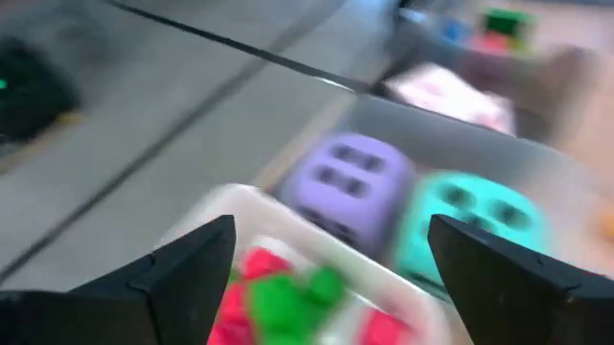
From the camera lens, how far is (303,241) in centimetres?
25.6

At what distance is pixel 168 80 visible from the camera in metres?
1.94

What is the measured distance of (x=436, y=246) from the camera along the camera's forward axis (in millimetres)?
103

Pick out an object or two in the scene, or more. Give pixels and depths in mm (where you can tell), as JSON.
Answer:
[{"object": "purple die", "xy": [354, 182], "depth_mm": 240}, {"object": "teal die", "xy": [471, 219]}]

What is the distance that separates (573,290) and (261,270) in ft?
0.68

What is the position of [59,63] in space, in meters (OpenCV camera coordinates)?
(-1.655, -0.741, 2.040)

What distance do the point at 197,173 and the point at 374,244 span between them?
1287 mm

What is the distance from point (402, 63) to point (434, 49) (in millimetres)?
40

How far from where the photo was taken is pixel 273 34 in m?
2.02

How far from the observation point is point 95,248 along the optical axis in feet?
4.16

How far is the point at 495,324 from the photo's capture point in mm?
76

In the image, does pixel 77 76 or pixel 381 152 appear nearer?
pixel 381 152

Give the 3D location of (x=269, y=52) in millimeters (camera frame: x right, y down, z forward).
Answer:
(-240, -740, 1863)

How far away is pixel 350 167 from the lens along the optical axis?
0.25 meters

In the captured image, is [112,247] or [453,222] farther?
[112,247]

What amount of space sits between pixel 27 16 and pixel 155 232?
1.93 meters

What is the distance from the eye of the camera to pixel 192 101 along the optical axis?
1740mm

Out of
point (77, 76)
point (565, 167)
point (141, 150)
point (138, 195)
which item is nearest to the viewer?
point (565, 167)
